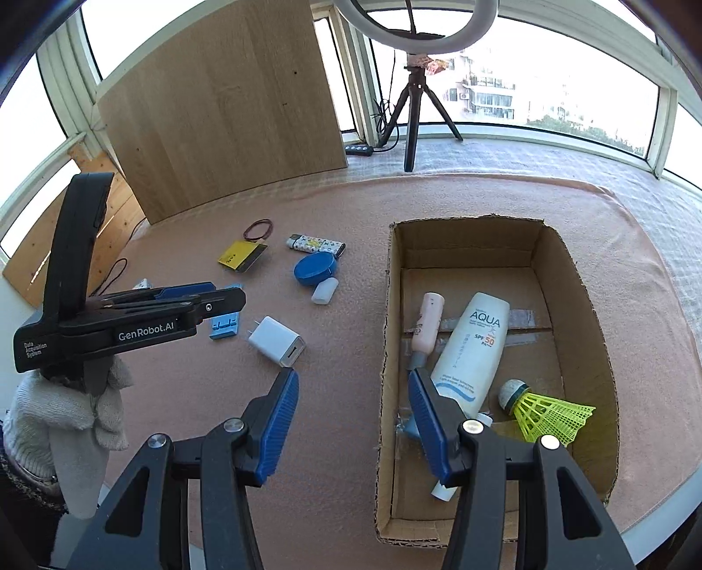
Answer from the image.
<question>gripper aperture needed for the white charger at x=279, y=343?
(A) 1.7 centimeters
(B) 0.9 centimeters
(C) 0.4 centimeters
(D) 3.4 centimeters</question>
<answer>D</answer>
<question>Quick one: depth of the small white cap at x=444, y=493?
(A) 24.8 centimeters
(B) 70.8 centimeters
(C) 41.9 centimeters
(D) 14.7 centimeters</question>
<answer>D</answer>
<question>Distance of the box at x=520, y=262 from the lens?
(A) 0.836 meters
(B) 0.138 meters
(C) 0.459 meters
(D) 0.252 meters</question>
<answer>D</answer>
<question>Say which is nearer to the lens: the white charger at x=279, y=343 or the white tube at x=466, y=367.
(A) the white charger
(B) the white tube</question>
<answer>B</answer>
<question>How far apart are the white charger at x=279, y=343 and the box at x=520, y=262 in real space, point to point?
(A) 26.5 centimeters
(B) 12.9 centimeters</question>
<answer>A</answer>
